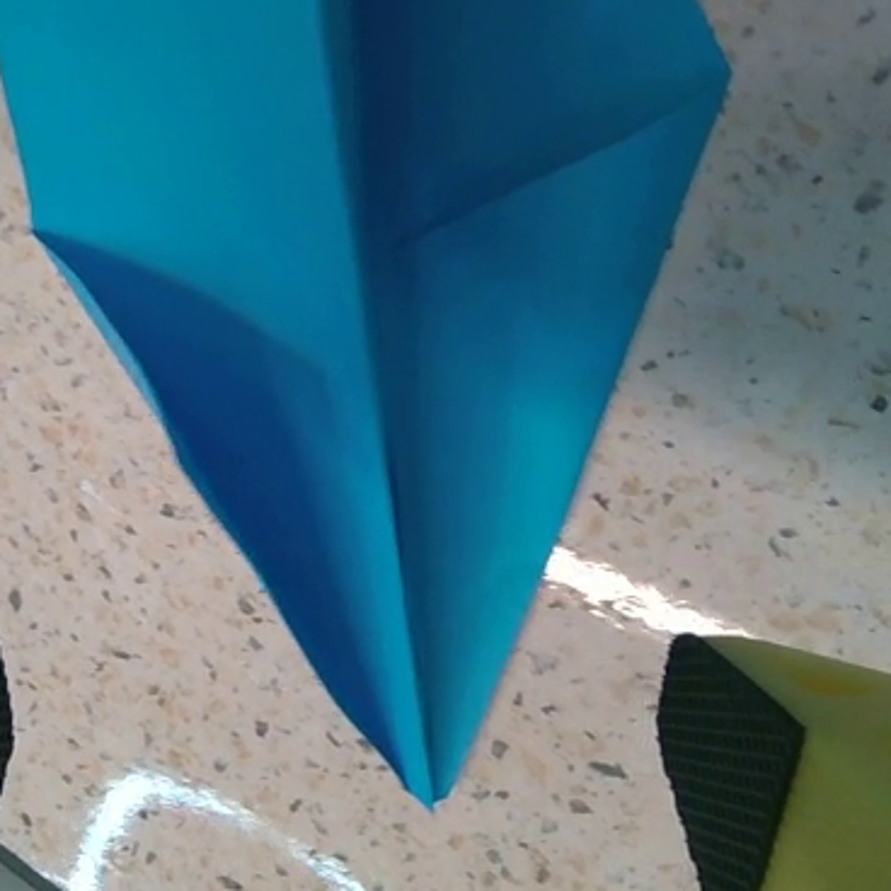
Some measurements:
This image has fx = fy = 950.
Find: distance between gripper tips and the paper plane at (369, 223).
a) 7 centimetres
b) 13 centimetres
a)
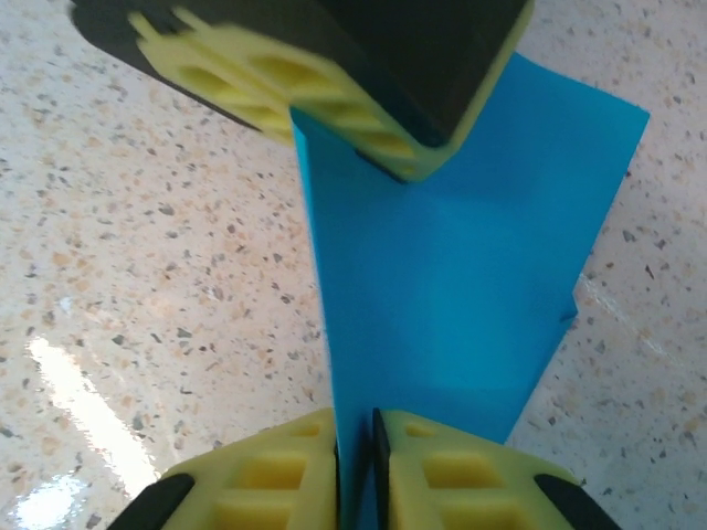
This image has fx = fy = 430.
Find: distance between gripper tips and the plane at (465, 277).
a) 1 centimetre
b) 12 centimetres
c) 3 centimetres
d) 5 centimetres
d)
